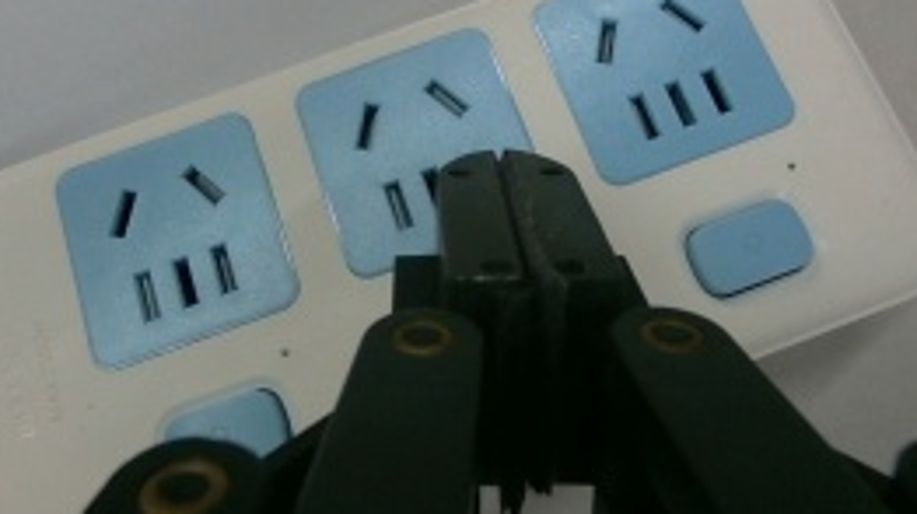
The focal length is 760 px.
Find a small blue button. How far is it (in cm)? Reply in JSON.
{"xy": [750, 246], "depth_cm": 11.6}
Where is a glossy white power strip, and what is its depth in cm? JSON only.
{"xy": [22, 421], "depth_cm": 11.6}
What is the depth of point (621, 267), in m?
0.077
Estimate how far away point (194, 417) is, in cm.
11.3
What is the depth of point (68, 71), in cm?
16.3
